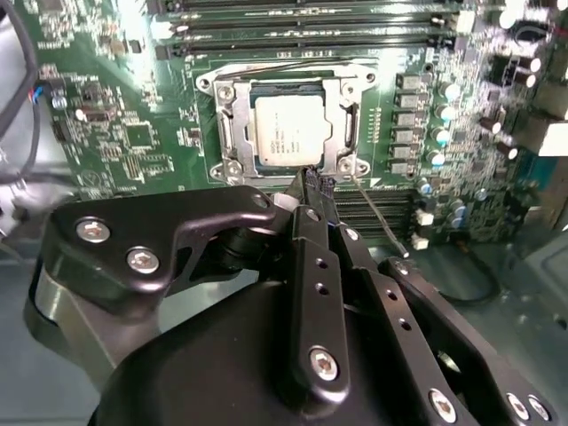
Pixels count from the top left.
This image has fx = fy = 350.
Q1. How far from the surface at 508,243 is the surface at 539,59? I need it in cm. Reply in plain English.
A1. Around 12.5 centimeters.

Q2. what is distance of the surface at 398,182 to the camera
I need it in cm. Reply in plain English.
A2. Around 23.2 centimeters.

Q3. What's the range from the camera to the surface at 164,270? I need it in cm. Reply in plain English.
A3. Depth: 7.3 centimeters.

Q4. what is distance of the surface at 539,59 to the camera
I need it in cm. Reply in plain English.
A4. 19.0 centimeters, roughly.

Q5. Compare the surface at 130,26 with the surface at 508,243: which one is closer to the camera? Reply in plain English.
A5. The surface at 130,26 is the nearer one.

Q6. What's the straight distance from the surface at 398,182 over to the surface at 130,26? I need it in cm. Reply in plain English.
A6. Just about 18.3 centimeters.

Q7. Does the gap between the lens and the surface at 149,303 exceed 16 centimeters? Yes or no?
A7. no

